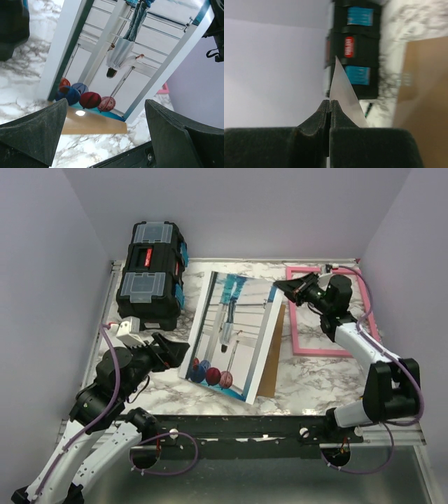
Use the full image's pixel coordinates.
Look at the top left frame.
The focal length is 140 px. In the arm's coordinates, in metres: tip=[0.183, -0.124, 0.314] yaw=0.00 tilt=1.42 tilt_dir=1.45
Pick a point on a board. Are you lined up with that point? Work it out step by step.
Board: at (94, 122)
Where the gripper would land if lowered vertically: (40, 136)
Gap right in the image ≈ 0.160 m
Gap up in the image ≈ 0.062 m
Image right, in the arm's axes = (cos(yaw), sin(yaw)) = (cos(0.00), sin(0.00)) = (1.000, 0.000)
Image up, in the arm's axes = (-sin(yaw), cos(yaw)) = (0.000, 1.000)
Move = gap right × image right + gap up × image up = 0.160 × (1.000, 0.000) + 0.062 × (0.000, 1.000) = (0.160, 0.062) m
New position = tip + move = (0.183, -0.124) + (0.160, 0.062) = (0.343, -0.062) m
Distance to move = √(0.160² + 0.062²) = 0.172 m
Lined up (within 0.02 m)? 0.172 ≥ 0.02, so no
